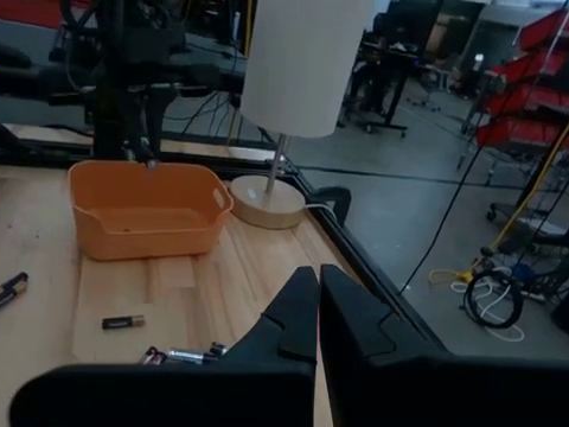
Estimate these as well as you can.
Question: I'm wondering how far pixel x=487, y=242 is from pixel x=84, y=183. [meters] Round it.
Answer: My estimate is 2.9 m.

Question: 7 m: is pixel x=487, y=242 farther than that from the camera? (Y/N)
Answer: N.

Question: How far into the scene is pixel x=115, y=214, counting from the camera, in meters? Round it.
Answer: About 0.6 m from the camera.

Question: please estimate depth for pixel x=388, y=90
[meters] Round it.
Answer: About 4.7 m.

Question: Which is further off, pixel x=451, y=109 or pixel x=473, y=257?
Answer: Pixel x=451, y=109 is deeper.

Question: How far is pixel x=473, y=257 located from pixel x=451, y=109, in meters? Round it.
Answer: Somewhere around 3.4 m.

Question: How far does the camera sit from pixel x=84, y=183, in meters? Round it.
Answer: Pixel x=84, y=183 sits about 0.5 m away.

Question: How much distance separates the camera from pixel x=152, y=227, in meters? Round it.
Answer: The camera is 0.6 m from pixel x=152, y=227.

